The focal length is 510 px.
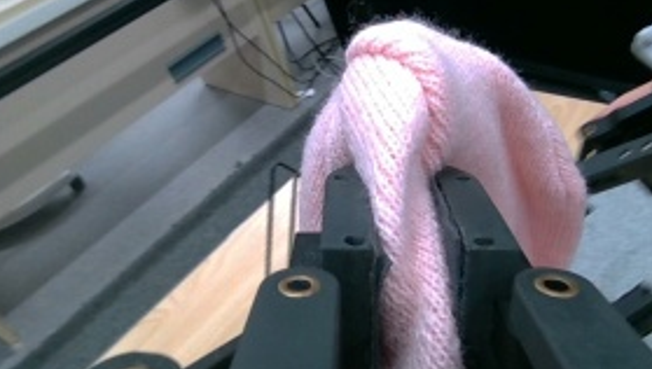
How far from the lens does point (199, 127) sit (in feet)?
6.50

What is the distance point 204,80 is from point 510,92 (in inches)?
87.62

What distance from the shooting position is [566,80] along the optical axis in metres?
1.51

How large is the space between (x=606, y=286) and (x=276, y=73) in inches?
61.55

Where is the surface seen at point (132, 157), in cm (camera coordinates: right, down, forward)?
(-73.1, -10.2, 194.8)

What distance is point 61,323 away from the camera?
1.42 meters

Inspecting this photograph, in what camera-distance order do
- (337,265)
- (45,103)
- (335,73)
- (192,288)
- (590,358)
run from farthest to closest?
(335,73)
(45,103)
(192,288)
(337,265)
(590,358)

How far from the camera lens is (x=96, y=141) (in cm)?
142.6

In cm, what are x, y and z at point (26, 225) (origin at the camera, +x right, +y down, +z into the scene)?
(-103.7, 14.2, 180.1)

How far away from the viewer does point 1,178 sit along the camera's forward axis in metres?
1.28

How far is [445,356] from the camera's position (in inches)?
3.15

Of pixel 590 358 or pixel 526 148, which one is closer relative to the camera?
pixel 590 358

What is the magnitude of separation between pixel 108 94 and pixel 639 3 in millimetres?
1404

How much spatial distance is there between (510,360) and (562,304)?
1.4 cm

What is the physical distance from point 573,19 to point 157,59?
3.880 feet

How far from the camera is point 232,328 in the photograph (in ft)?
1.71

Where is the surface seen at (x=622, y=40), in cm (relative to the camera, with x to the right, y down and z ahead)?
(79.3, -38.3, 130.8)

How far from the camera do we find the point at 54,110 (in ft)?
4.35

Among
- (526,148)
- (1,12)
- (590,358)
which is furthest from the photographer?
(1,12)

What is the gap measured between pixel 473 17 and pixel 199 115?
1102mm

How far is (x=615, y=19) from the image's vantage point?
1281mm

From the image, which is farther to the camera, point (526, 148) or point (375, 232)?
point (526, 148)

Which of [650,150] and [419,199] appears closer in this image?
[419,199]
